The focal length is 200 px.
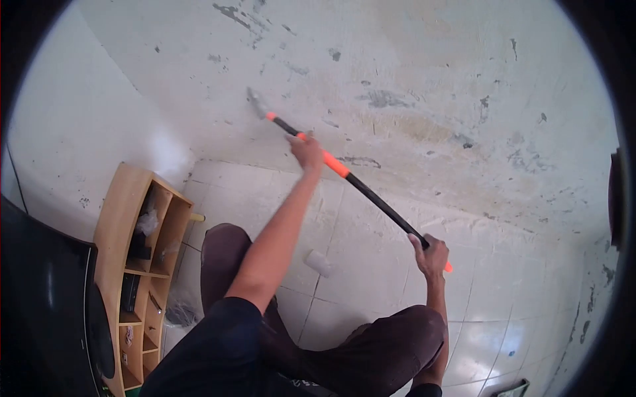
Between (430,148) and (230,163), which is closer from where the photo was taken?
(430,148)

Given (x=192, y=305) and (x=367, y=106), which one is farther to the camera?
(x=192, y=305)

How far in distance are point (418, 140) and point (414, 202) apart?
13.80 inches

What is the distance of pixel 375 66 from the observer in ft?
0.993

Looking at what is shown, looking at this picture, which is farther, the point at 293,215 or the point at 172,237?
the point at 172,237

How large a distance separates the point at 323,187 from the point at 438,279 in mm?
531

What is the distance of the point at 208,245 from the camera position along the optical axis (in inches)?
14.13

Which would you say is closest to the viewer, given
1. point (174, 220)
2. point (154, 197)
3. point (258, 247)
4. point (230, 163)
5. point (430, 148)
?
point (258, 247)

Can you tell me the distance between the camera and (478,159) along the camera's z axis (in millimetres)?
400

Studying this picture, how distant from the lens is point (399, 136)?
460mm

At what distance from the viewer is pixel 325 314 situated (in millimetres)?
616

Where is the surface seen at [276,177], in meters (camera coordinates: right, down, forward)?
(-0.155, -0.089, 0.837)

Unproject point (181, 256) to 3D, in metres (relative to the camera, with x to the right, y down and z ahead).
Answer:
(-0.593, 0.258, 0.751)

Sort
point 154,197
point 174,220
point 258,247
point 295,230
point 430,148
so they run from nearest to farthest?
point 258,247 → point 295,230 → point 430,148 → point 154,197 → point 174,220

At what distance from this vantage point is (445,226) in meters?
0.659

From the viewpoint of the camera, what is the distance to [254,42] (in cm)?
30.6

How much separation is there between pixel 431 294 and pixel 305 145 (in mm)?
465

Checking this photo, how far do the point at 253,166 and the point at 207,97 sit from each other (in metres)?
0.403

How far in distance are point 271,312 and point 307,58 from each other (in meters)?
0.518

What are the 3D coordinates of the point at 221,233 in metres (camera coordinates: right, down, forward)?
(-0.181, 0.066, 0.366)

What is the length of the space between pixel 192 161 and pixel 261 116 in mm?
632

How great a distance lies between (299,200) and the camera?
41.3cm

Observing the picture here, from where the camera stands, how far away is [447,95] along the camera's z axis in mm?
295
